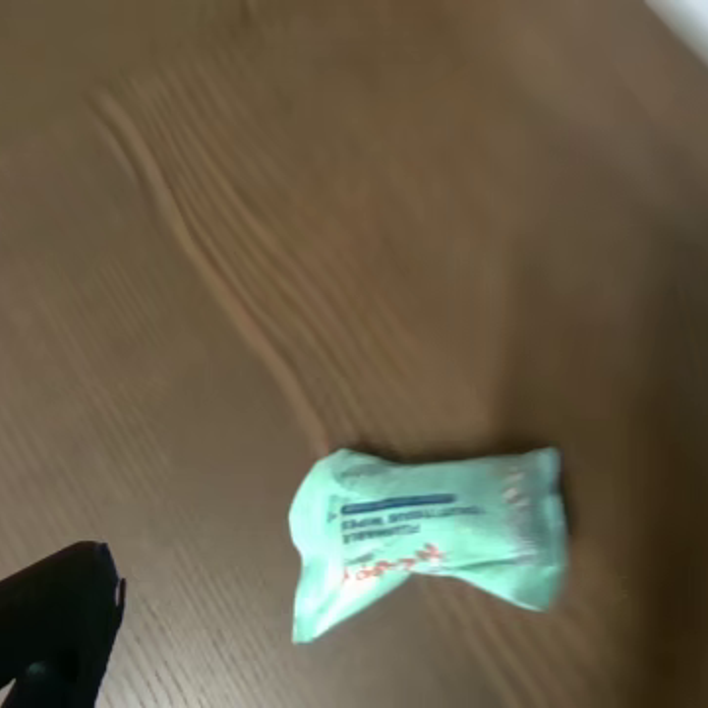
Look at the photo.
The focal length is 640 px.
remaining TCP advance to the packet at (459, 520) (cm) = 14.0
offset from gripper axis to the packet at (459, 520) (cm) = right: 1.3, down: 10.8
